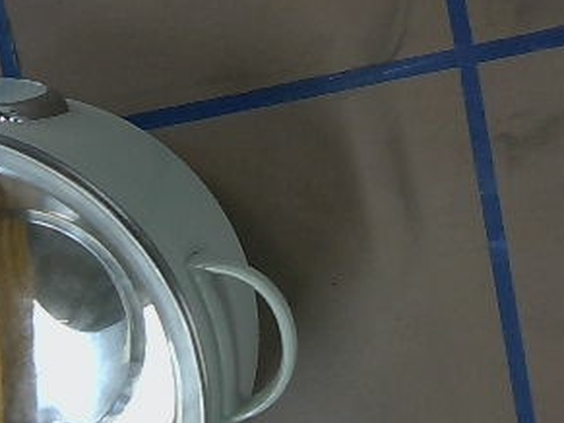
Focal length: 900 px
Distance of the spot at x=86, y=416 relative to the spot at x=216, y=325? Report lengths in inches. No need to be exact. About 3in apart.
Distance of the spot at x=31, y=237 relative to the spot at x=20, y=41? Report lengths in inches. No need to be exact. About 6in apart.
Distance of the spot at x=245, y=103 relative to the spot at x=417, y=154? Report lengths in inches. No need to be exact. About 4in apart.
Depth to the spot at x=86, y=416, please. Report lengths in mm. That's 385mm.
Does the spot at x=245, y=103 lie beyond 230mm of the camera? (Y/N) Y.
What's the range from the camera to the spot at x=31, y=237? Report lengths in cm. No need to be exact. 38cm or so.
